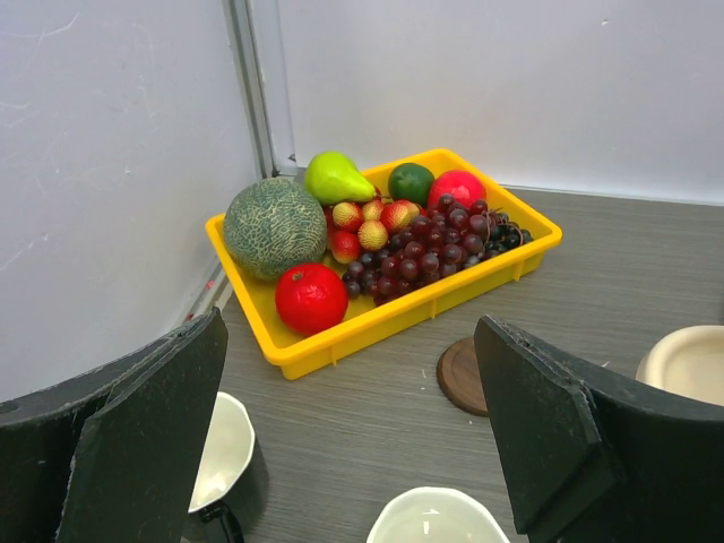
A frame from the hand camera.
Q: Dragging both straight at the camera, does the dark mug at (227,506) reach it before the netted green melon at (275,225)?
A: Yes
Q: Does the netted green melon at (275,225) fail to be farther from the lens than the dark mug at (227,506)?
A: No
